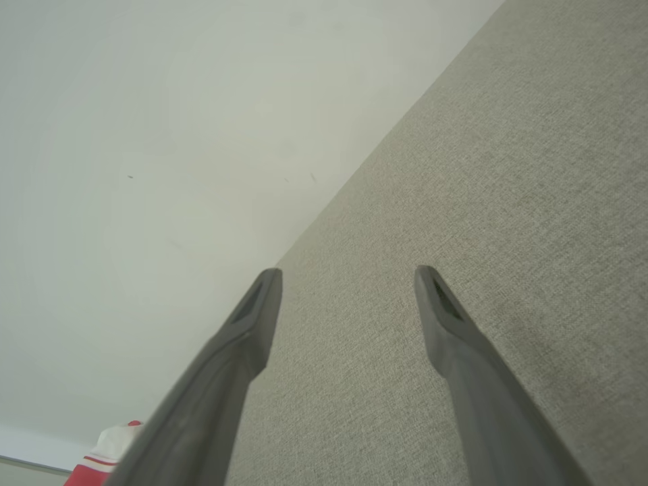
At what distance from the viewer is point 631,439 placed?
0.091 m

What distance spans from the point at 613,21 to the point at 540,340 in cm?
20.3

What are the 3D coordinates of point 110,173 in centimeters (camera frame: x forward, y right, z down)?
(62.1, -36.7, -12.0)

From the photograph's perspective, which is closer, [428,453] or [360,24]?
[428,453]

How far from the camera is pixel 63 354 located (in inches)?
32.47

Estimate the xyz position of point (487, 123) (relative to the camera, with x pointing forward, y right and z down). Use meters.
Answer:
(0.232, 0.118, -0.086)

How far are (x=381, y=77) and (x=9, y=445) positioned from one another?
1434 millimetres

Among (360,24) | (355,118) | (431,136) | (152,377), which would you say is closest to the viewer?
(431,136)

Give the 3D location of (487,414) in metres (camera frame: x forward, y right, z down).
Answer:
(0.059, 0.032, 0.034)

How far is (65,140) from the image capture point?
596mm

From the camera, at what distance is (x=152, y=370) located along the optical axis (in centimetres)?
85.5

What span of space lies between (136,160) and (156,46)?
0.184 metres

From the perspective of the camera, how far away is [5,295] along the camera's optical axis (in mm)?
745

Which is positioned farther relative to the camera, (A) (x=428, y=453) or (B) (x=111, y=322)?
(B) (x=111, y=322)

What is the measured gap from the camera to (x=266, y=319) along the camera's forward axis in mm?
95

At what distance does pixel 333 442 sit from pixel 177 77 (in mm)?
562

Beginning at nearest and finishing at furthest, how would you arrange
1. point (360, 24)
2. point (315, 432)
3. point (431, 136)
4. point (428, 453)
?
point (428, 453)
point (315, 432)
point (431, 136)
point (360, 24)

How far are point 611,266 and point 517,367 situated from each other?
0.057 metres

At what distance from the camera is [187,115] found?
0.574 metres

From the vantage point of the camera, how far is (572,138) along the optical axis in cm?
16.5

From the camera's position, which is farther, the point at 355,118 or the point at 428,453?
the point at 355,118

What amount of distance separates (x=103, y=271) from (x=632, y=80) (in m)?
0.837

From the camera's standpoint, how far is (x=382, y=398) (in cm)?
18.3
